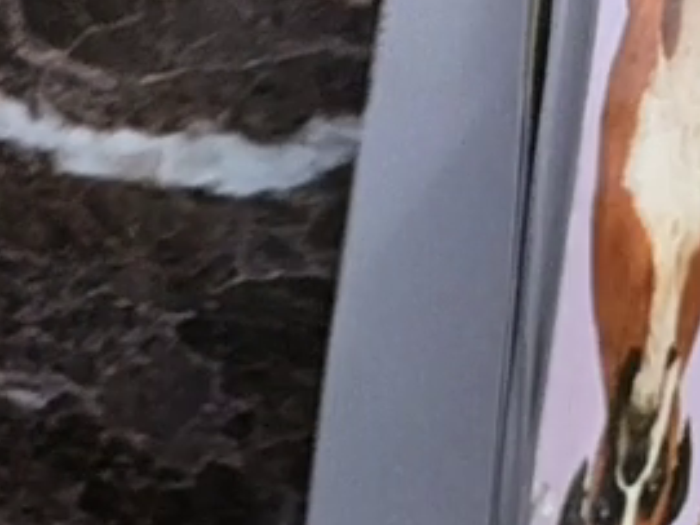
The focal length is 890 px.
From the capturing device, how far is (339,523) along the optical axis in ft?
0.41

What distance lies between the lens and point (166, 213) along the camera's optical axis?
10.9 centimetres

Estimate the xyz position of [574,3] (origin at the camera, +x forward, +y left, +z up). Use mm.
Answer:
(103, -27, 32)

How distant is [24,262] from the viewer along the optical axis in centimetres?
10.1

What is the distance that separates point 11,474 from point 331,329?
0.05m

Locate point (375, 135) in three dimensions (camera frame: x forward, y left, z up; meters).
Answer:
(0.121, -0.003, 0.017)

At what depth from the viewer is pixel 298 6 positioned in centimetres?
11.4

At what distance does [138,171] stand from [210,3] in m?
0.02

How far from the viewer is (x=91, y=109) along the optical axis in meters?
0.10

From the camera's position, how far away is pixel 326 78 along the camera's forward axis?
11.7cm

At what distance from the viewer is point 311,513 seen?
0.12 metres

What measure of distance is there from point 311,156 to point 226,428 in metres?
0.04

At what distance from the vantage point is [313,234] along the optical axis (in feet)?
0.39

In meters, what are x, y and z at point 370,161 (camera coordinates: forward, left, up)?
(0.121, -0.003, 0.014)

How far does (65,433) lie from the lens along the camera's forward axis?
105 mm

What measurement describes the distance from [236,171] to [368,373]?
0.03 m

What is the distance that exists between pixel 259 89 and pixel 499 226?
4.2 cm

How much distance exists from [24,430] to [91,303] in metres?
0.02
